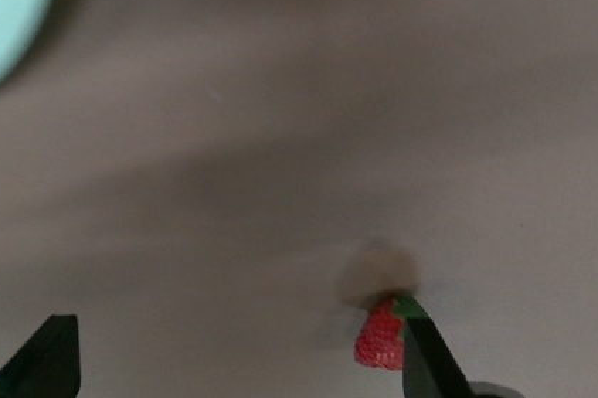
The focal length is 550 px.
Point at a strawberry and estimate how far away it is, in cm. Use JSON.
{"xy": [379, 344], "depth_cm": 25.4}
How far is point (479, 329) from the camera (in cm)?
27.4
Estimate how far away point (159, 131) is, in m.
0.225
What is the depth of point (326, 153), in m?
0.230
